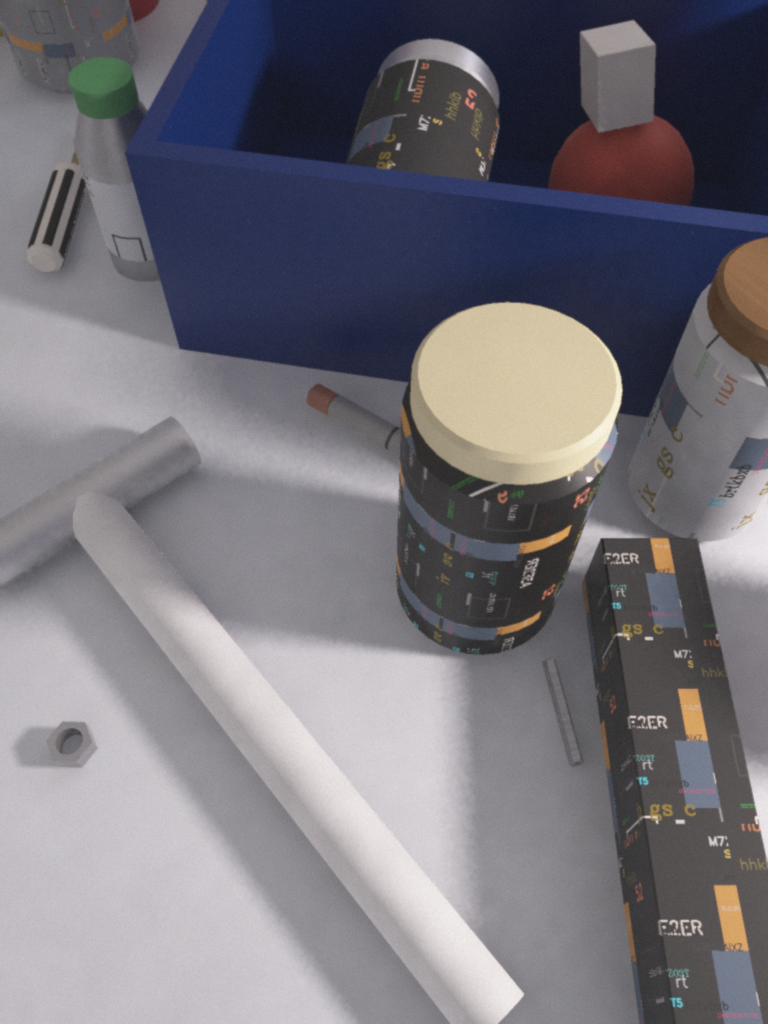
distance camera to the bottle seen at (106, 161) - 43.5 cm.
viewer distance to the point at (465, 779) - 35.2 cm.
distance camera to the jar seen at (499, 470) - 26.5 cm.
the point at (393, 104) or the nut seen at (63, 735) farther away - The point at (393, 104).
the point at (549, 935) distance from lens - 32.2 cm.
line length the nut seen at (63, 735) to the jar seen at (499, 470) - 21.4 cm.
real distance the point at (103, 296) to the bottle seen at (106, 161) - 8.1 cm.
